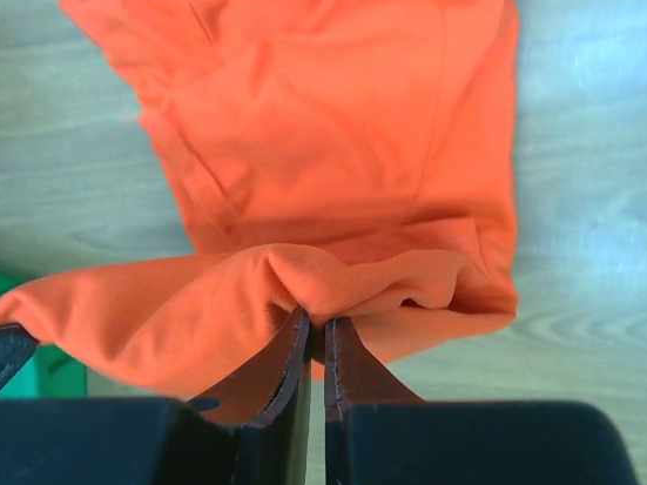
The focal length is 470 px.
### Depth check: which is nearer the camera, the orange cloth at pixel x=346, y=126 or point x=121, y=89?
The orange cloth at pixel x=346, y=126.

### what is distance between the orange cloth at pixel x=346, y=126 and point x=384, y=278
No need to be exact. Spell it out.
Twelve centimetres.

### camera to point x=621, y=318 distance pls
No need to be exact. Spell it out.
Twenty-five centimetres.

